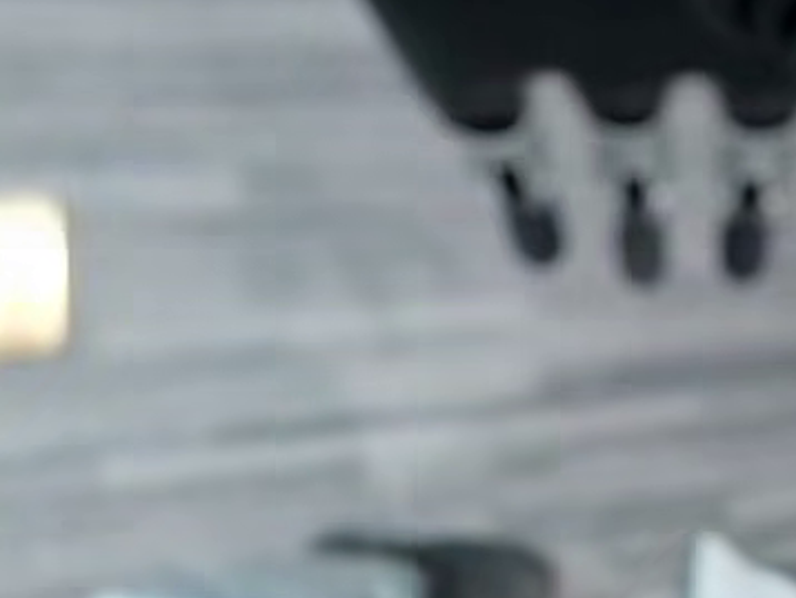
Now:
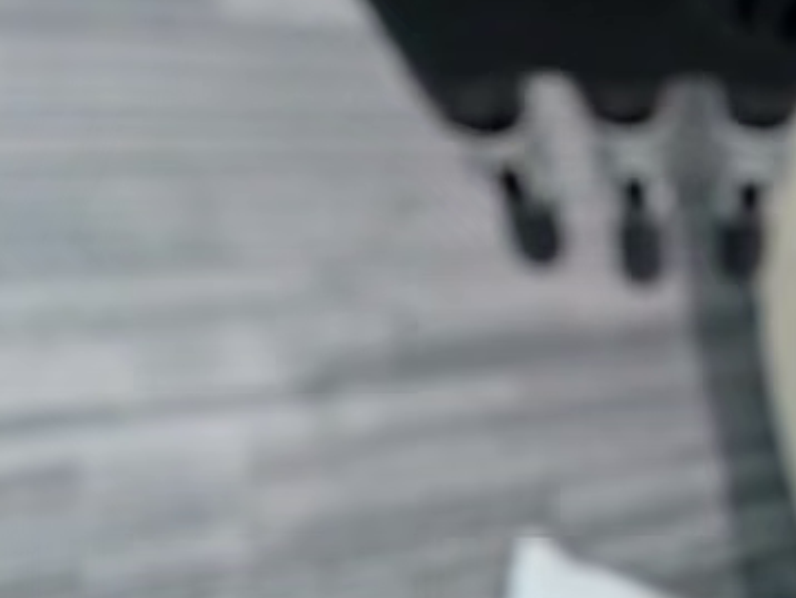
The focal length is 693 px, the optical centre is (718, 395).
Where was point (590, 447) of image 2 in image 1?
[760, 458]
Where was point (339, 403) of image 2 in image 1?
[555, 411]
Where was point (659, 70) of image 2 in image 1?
on the gripper
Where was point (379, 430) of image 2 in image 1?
[587, 436]
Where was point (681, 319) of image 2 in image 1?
out of view
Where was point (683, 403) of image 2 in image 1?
out of view
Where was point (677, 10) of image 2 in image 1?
on the gripper
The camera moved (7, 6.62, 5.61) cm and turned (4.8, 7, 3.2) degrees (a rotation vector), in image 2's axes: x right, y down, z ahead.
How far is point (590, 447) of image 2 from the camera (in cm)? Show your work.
Match in image 1: (760, 458)
Lens distortion: small
Corrected for the turn = (760, 458) rotated by (-4.8, -7, -3.2) degrees = (680, 517)
Shift in x = 680 - 590 = 90 px
Pixels from centre = 680 - 718 = -38 px
Depth = (focal length × move right - pixels from centre × move ahead) / shift = (693 × 7 - (-38) × 5.61) / 90 = (4851 - (-213.18)) / 90 = 5064.18 / 90 = 56.3 cm
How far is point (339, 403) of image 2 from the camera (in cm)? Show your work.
Match in image 1: (555, 411)
Lens distortion: small
Corrected for the turn = (555, 411) rotated by (-4.8, -7, -3.2) degrees = (464, 483)
Shift in x = 464 - 339 = 125 px
Pixels from centre = 464 - 718 = -254 px
Depth = (focal length × move right - pixels from centre × move ahead) / shift = (693 × 7 - (-254) × 5.61) / 125 = (4851 - (-1424.94)) / 125 = 6275.94 / 125 = 50.2 cm
